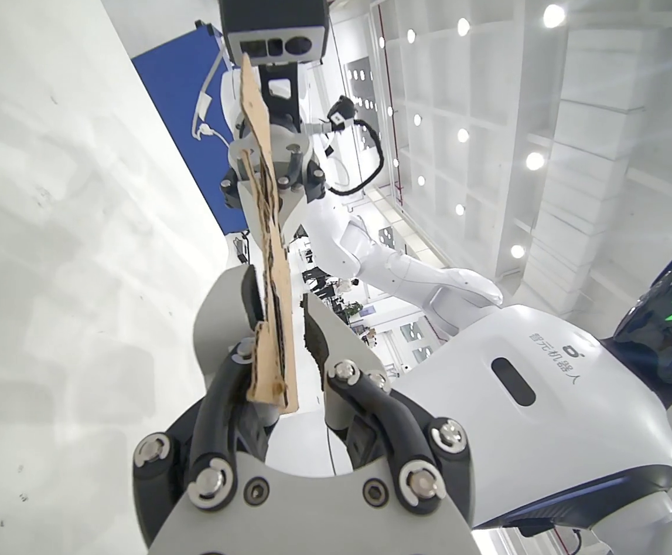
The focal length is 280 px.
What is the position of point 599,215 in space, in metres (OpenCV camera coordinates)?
(3.613, -0.854, 3.917)

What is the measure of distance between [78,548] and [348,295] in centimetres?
739.9

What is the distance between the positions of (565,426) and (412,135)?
840.9cm

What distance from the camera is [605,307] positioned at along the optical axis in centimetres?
430.5

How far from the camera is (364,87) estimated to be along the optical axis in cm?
762.4

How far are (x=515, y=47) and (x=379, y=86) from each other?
398.5 centimetres

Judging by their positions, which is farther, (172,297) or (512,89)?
(512,89)

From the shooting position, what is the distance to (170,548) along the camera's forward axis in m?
0.04

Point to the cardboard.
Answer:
(269,226)

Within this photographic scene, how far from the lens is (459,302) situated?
55.8cm

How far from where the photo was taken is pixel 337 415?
0.09m

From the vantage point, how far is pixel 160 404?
0.29m

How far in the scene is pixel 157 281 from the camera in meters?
0.37

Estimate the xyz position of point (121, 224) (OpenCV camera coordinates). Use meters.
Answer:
(-0.272, -0.069, 0.335)

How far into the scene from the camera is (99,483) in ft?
0.63

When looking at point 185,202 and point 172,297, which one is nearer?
point 172,297

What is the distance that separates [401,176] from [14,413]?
30.458 ft

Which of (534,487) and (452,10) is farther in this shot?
(452,10)
